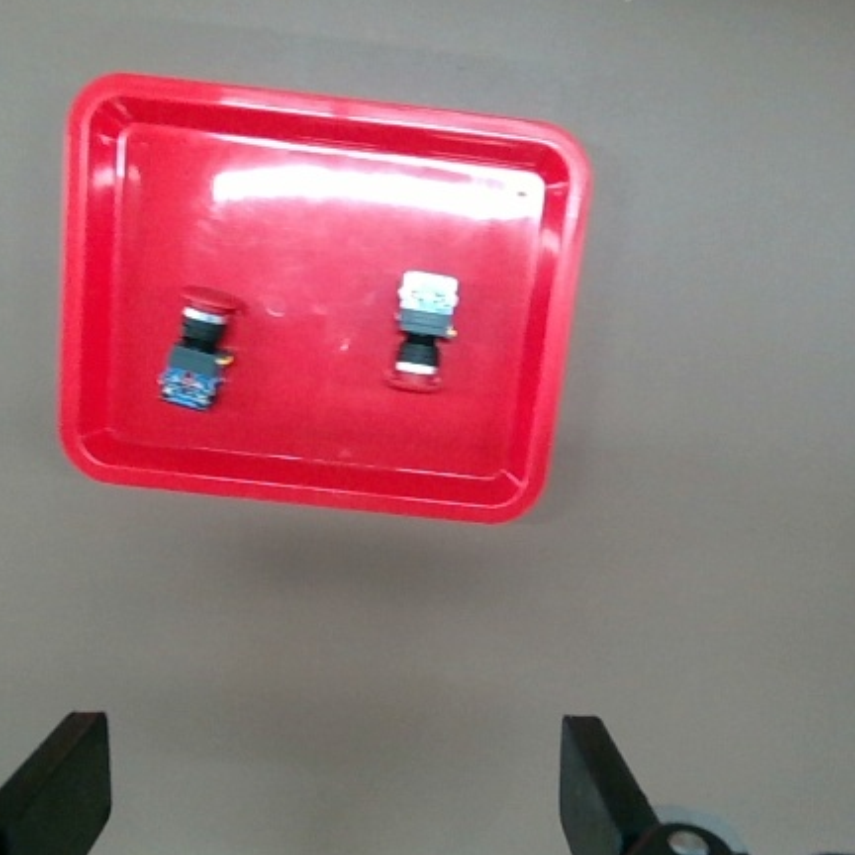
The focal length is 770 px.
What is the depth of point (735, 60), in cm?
49.8
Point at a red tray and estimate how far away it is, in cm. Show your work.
Pixel: (293, 204)
Endpoints: (63, 272), (569, 328)
Size in pixels = √((569 - 63)² + (328 - 272)²) = 509 px
Physical size ≈ 33.2 cm
Distance = focal length × physical size / size in pixels = 770 × 33.2 / 509 = 50.2 cm
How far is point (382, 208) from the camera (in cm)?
51.4
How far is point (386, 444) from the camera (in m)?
0.545
